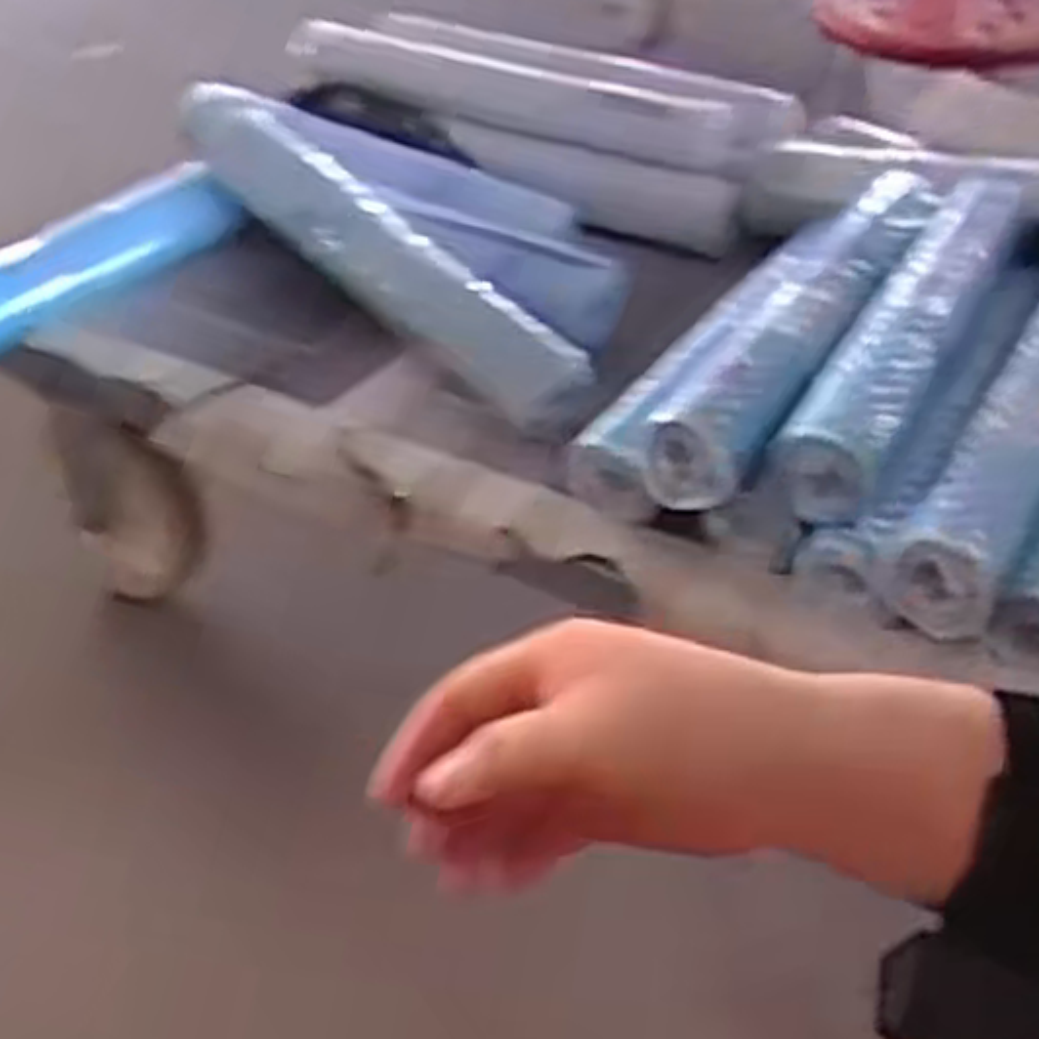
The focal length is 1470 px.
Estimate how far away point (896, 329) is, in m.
0.927
